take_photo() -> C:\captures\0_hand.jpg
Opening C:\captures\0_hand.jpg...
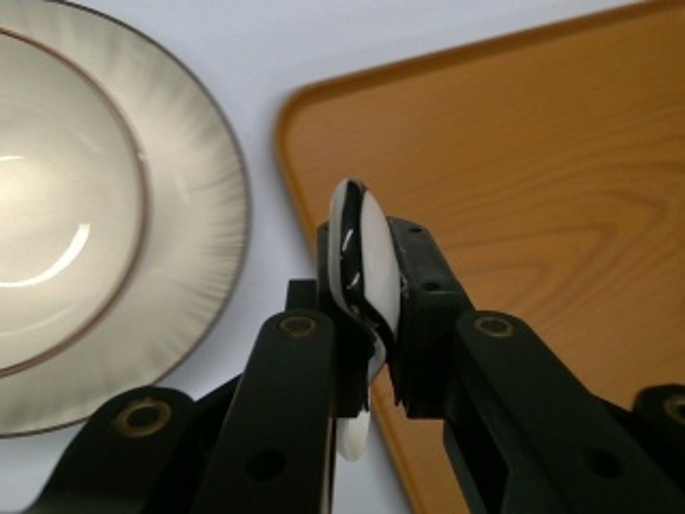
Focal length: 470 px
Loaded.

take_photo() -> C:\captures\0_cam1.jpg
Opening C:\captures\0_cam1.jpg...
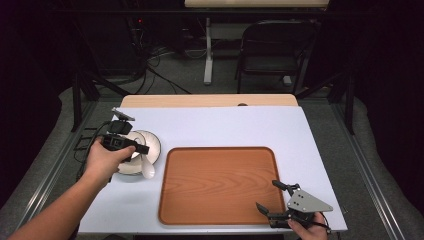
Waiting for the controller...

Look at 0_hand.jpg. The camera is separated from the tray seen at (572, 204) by 301 mm.
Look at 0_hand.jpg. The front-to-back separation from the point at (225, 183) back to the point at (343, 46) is 47 mm.
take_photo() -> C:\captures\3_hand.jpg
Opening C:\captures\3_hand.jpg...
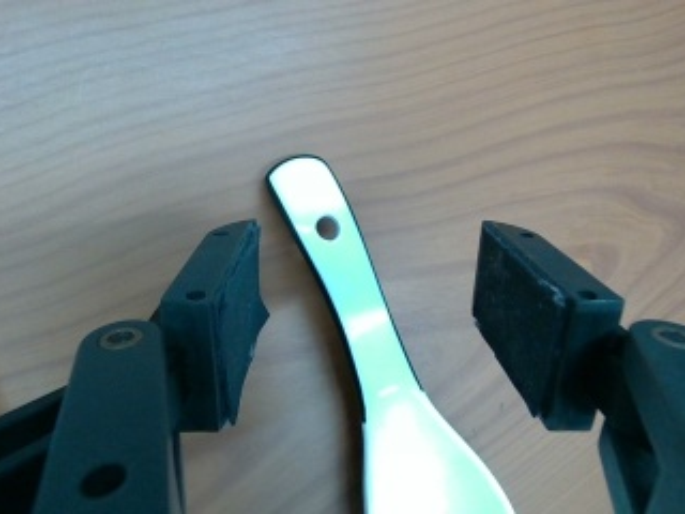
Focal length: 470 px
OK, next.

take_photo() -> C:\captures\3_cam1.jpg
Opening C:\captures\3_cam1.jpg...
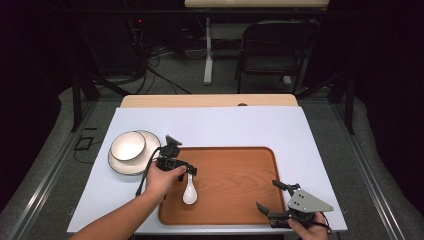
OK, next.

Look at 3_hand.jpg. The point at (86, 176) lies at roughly 102 mm from the camera.
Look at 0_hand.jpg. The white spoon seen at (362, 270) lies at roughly 85 mm from the camera.
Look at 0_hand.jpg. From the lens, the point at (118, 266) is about 212 mm away.
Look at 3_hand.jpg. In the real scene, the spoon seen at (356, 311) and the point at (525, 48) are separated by 112 mm, point to point.
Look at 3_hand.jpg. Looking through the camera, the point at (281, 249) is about 122 mm away.
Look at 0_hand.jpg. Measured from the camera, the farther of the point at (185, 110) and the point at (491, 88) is the point at (491, 88).
